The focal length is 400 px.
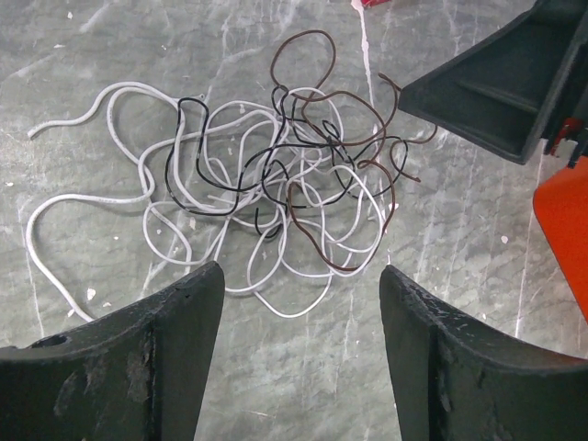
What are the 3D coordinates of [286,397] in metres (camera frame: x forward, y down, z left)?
(0.250, 0.112, 0.005)

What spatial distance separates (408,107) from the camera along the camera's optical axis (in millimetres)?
218

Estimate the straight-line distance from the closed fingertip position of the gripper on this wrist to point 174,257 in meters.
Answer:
0.116

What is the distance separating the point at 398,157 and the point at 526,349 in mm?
245

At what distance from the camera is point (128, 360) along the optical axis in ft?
0.247

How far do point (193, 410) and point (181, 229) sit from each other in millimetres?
143

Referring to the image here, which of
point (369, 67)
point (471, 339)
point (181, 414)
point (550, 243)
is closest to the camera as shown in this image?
point (471, 339)

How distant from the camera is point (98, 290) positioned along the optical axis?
0.225m

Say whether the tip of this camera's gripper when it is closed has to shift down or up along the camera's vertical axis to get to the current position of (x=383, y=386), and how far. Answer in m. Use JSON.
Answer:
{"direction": "down", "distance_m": 0.097}

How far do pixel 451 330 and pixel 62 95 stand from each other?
0.242 metres

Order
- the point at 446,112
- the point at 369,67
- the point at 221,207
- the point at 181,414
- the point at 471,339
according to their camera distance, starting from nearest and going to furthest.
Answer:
the point at 471,339
the point at 181,414
the point at 446,112
the point at 221,207
the point at 369,67

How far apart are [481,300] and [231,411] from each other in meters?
0.208

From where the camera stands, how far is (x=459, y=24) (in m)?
0.342

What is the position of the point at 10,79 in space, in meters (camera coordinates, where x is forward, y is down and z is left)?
(0.224, -0.077, 0.155)

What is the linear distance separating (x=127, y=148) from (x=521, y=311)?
1.065 feet

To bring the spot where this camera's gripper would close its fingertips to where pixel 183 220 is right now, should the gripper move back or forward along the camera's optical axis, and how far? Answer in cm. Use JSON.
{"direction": "forward", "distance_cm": 9.5}

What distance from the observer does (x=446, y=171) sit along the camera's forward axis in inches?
12.40

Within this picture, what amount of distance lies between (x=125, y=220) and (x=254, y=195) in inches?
3.04

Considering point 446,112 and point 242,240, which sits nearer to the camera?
point 446,112

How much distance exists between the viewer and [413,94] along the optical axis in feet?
0.696

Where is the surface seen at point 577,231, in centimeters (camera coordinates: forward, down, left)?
(31.3, 1.0, -23.5)

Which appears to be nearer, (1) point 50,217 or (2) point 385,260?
(1) point 50,217

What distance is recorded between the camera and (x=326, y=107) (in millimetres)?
286

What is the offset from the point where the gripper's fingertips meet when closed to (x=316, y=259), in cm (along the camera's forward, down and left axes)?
(11.9, 0.8, -1.3)

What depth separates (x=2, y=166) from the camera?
218mm

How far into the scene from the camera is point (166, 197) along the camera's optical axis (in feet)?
0.796

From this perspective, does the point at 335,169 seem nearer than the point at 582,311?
Yes
